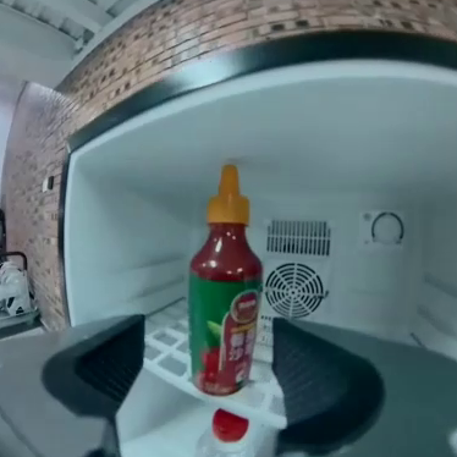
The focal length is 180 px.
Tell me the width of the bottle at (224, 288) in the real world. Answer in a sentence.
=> Width-wise, the bottle at (224, 288) comes in at 5cm.
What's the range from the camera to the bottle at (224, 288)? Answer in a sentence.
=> In this image, the depth of the bottle at (224, 288) is roughly 11cm.
